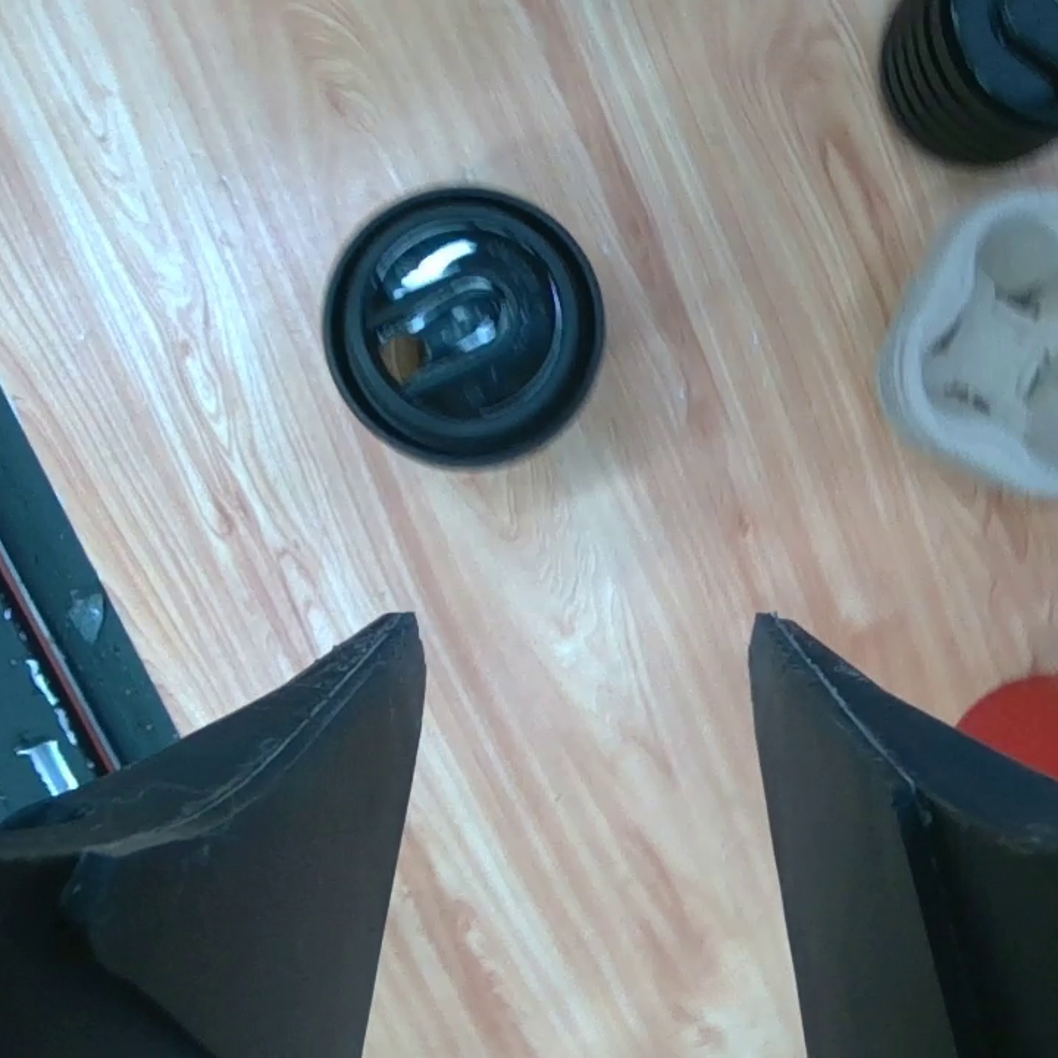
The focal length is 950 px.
### The round black lid at (466,291) less wide than 4 cm? True or false?
false

### What depth does the camera see the round black lid at (466,291) at?
about 29.2 cm

